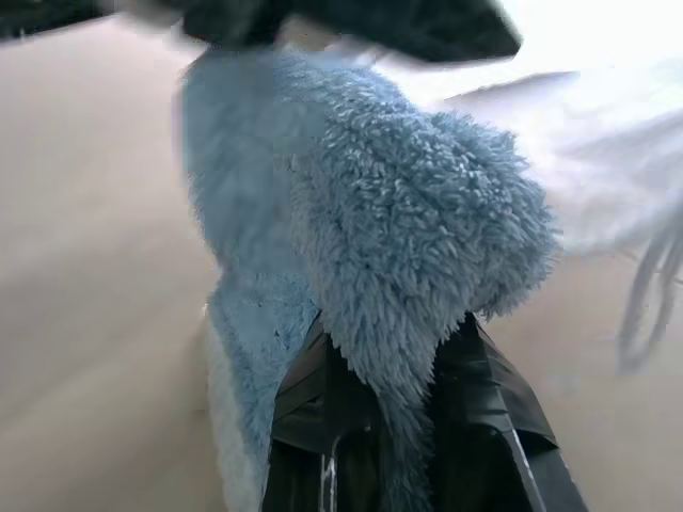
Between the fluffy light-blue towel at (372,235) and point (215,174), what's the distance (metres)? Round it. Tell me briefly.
0.07 m or so.

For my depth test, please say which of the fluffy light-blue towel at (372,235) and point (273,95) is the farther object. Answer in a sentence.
Point (273,95) is further.

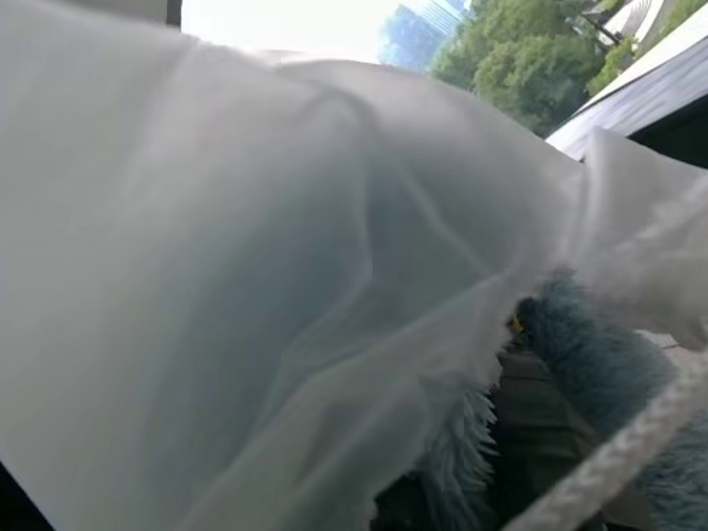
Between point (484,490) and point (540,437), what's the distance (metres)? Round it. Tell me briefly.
0.01 m or so.

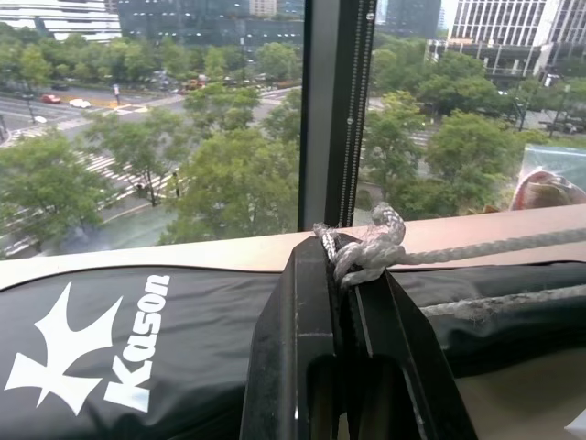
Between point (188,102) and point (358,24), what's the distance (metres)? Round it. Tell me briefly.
0.42 m or so.

